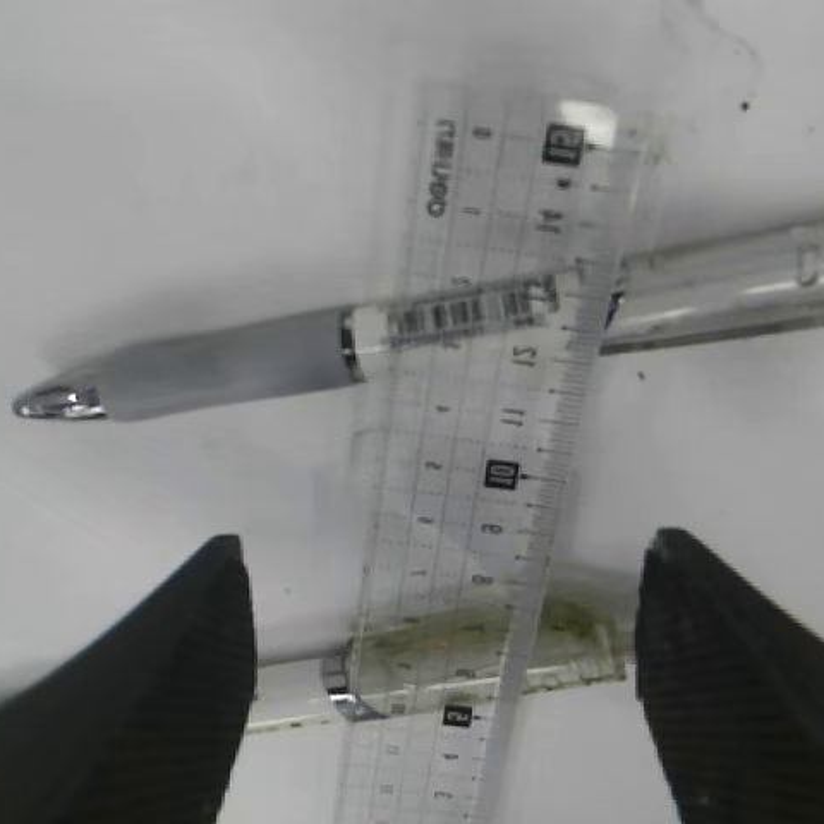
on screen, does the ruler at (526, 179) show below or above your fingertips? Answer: The ruler at (526, 179) appears above the fingertips in the picture.
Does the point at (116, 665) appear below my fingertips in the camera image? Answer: Yes.
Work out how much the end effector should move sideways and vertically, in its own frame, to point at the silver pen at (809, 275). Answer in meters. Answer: Go 0.052 meters right and 0.037 meters up.
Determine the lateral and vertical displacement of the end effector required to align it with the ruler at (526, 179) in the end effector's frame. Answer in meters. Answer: It's 0.013 meters right and 0.050 meters up.
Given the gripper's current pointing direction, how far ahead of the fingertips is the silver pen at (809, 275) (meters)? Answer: 0.013 meters from the fingertips.
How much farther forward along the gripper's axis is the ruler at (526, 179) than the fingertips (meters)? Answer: 0.018 meters in the pointing direction.
